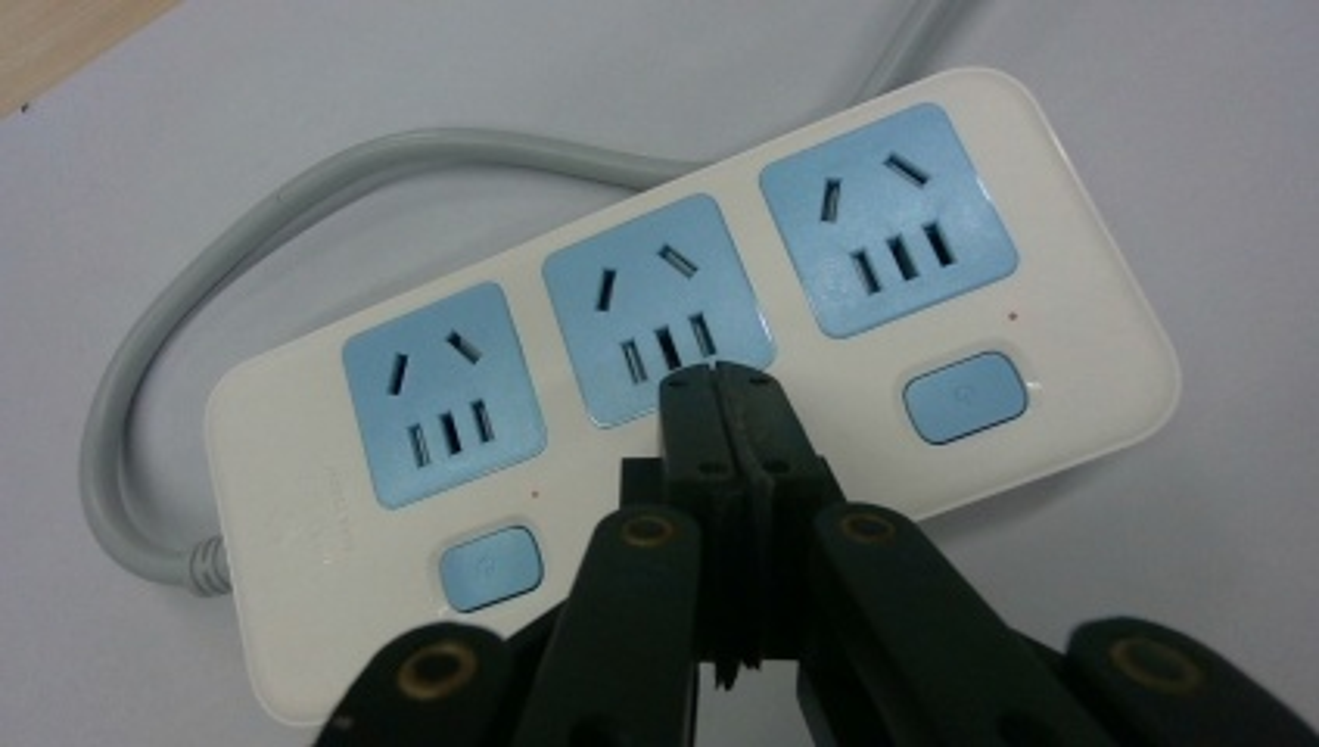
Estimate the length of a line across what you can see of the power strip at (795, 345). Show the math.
Real size: about 16.6 cm
Endpoints: (229, 551), (1107, 233)
Size in the image = sqrt((1107 - 229)^2 + (551 - 233)^2) = 934 px
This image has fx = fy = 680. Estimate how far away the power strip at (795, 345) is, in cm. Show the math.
Depth = focal length * real size / size in the image = 680 * 16.6 / 934 = 12.1 cm
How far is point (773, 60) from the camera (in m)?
0.16
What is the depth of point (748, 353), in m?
0.12
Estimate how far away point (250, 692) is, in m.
0.15
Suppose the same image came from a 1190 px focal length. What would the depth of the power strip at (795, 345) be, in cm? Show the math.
Depth = focal length * real size / size in the image = 1190 * 16.6 / 934 = 21.1 cm
